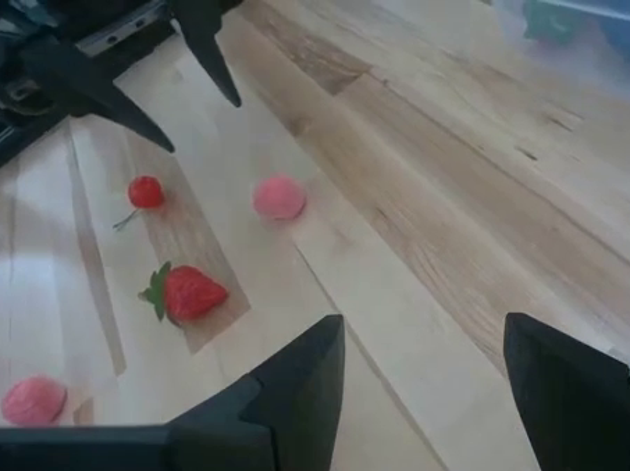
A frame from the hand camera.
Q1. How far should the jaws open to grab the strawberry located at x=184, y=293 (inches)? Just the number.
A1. 1.4

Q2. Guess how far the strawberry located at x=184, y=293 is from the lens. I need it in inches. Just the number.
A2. 10.6

